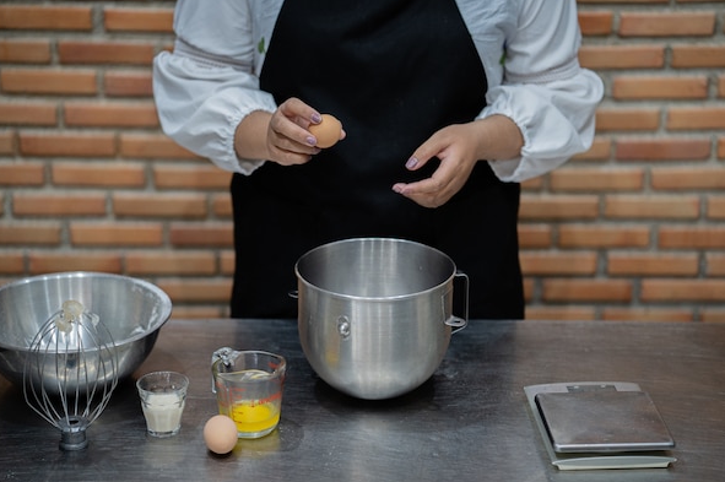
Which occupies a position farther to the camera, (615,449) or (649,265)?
(649,265)

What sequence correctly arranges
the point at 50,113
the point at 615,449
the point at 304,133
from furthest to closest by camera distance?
the point at 50,113
the point at 304,133
the point at 615,449

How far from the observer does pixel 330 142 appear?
144 cm

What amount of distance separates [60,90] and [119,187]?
0.25m

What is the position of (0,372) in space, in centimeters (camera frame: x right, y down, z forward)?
(-45, 16, 126)

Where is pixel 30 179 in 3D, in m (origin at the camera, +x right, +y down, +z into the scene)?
(-0.76, -0.14, 2.29)

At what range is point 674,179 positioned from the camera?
227 cm

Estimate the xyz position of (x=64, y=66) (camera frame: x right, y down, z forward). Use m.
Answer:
(-0.66, -0.39, 2.23)

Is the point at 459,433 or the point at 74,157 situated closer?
the point at 459,433

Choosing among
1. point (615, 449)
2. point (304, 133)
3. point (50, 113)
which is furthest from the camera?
point (50, 113)

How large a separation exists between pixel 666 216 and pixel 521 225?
13.1 inches

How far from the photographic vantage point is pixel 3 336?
53.4 inches

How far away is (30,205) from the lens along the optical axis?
231 cm

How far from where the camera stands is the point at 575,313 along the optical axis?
2380 mm

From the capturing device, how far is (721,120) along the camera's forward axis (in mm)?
2233

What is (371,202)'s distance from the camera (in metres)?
1.65

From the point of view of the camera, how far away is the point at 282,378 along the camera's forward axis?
4.04ft

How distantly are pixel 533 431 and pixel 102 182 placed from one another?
1385 mm

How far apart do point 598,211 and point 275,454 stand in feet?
4.42

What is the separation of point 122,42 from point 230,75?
0.64 meters

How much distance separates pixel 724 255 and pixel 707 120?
12.7 inches

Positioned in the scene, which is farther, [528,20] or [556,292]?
[556,292]

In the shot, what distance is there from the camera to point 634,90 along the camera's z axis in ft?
7.30
